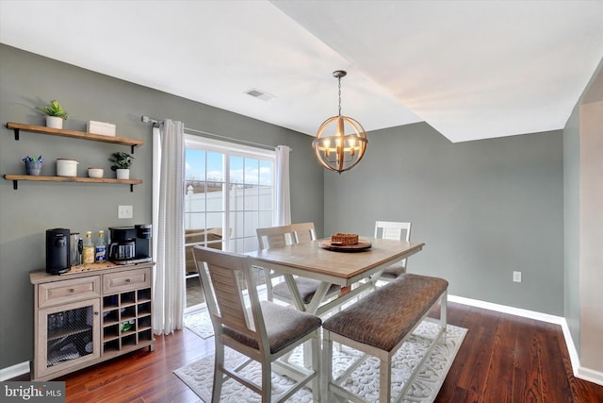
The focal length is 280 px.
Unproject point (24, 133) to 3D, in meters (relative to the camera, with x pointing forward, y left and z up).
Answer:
(2.08, 2.09, 0.51)

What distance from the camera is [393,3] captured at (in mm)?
1156

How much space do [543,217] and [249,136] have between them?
11.9 feet

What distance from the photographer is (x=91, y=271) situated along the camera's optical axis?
2.09 m

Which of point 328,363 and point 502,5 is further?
point 328,363

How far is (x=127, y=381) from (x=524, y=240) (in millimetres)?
4145

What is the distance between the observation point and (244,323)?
4.82 feet

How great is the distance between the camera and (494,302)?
340 cm

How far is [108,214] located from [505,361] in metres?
3.65

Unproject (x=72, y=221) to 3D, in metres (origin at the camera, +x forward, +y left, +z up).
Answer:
(2.30, 1.91, -0.16)

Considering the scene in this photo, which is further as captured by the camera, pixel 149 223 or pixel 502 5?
pixel 149 223

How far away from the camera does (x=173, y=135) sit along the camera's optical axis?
111 inches

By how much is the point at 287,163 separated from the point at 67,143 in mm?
2488

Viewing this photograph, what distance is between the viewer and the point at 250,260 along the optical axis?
1335mm

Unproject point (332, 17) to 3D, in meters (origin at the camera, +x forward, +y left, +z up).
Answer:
(1.24, -0.14, 0.82)

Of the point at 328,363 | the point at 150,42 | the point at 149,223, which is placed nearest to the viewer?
the point at 328,363

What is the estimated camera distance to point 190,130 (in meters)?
3.05

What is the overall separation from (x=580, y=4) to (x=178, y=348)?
3.39 meters

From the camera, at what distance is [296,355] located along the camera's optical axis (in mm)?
2385

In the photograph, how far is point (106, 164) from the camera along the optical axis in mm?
2490

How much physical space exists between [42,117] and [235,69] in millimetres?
1544

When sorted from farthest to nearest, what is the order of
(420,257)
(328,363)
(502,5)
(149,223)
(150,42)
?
1. (420,257)
2. (149,223)
3. (150,42)
4. (328,363)
5. (502,5)

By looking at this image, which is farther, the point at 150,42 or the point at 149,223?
the point at 149,223
